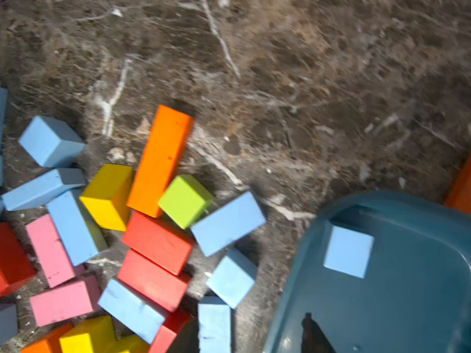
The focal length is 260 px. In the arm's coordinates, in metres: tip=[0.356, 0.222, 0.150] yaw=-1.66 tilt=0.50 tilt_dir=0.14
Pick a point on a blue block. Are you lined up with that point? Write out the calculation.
Blue block: at (50, 140)
Spot straight below the gripper: (265, 250)
Offset right in the picture ≈ -0.184 m
Offset up in the picture ≈ 0.089 m
Picture right, in the arm's axes = (cos(yaw), sin(yaw)) = (cos(-1.66), sin(-1.66)) = (-0.089, -0.996)
Picture up, in the arm's axes = (-sin(yaw), cos(yaw)) = (0.996, -0.089)
Move = offset right × picture right + offset up × picture up = -0.184 × (-0.089, -0.996) + 0.089 × (0.996, -0.089) = (0.105, 0.175) m
Target = tip + move = (0.356, 0.222) + (0.105, 0.175) = (0.461, 0.397) m
Distance to move = √(0.105² + 0.175²) = 0.204 m
Lined up (within 0.02 m)? 0.204 ≥ 0.02, so no
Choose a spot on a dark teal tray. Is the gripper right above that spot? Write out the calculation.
Dark teal tray: at (460, 327)
Spot straight below the gripper: (265, 250)
Offset right in the picture ≈ 0.157 m
Offset up in the picture ≈ -0.051 m
Picture right, in the arm's axes = (cos(yaw), sin(yaw)) = (cos(-1.66), sin(-1.66)) = (-0.089, -0.996)
Picture up, in the arm's axes = (-sin(yaw), cos(yaw)) = (0.996, -0.089)
Move = offset right × picture right + offset up × picture up = 0.157 × (-0.089, -0.996) + (-0.051) × (0.996, -0.089) = (-0.065, -0.152) m
Target = tip + move = (0.356, 0.222) + (-0.065, -0.152) = (0.291, 0.070) m
Distance to move = √((-0.065)² + (-0.152)²) = 0.165 m
Lined up (within 0.02 m)? 0.165 ≥ 0.02, so no
